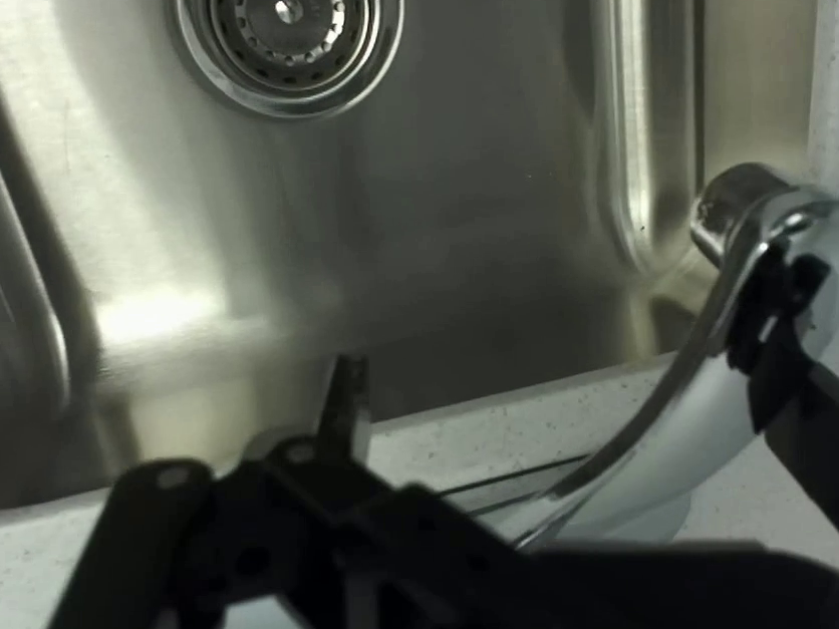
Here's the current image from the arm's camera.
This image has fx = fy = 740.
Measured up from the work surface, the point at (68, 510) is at 0.0 inches.
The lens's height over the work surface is 10.3 inches.
